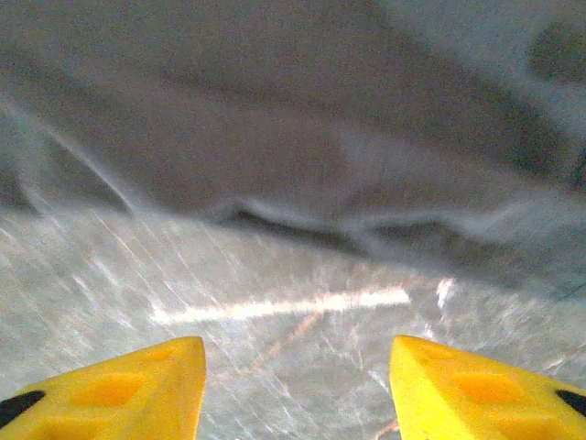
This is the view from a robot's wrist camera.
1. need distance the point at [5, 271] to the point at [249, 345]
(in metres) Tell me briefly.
Just about 0.113 metres.
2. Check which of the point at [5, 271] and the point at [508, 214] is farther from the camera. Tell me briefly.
The point at [5, 271].
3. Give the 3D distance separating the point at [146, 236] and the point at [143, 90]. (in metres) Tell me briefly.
Around 0.057 metres, point to point.
